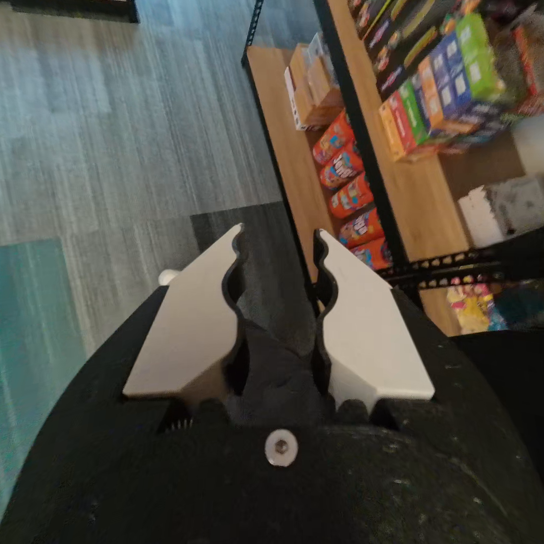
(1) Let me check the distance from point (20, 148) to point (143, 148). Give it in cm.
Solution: about 40.7cm
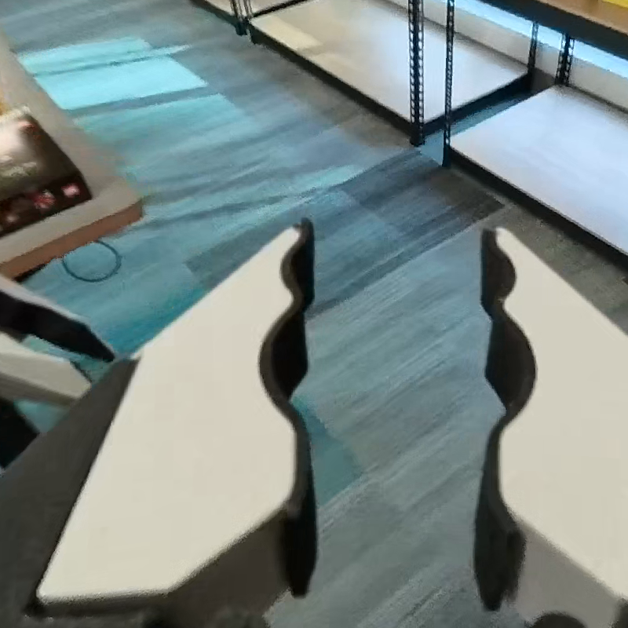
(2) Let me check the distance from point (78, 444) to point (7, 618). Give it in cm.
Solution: about 2.2cm
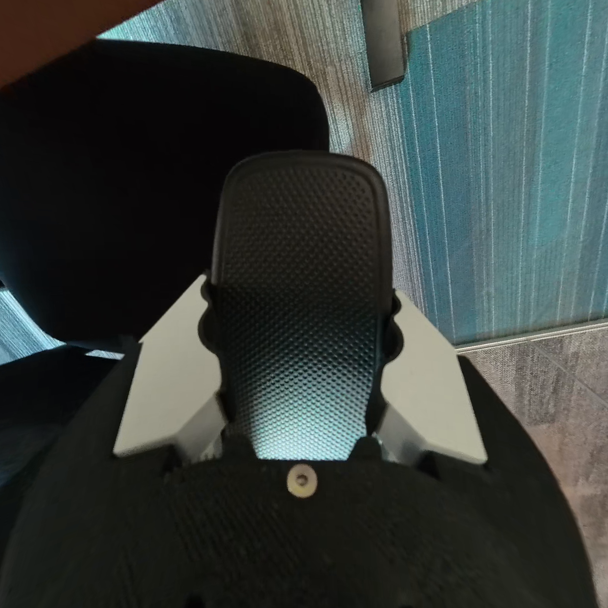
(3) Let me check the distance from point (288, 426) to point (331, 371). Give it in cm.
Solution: about 3.7cm
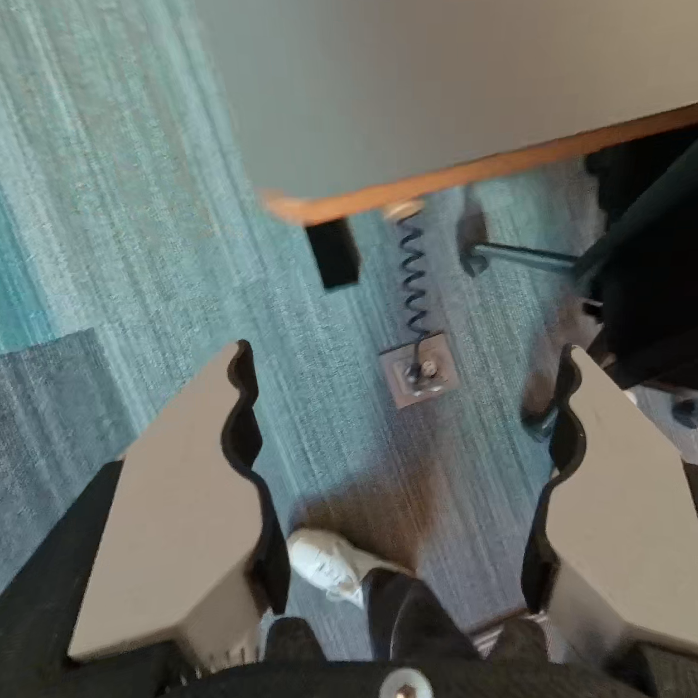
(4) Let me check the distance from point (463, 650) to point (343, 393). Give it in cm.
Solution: about 54.3cm
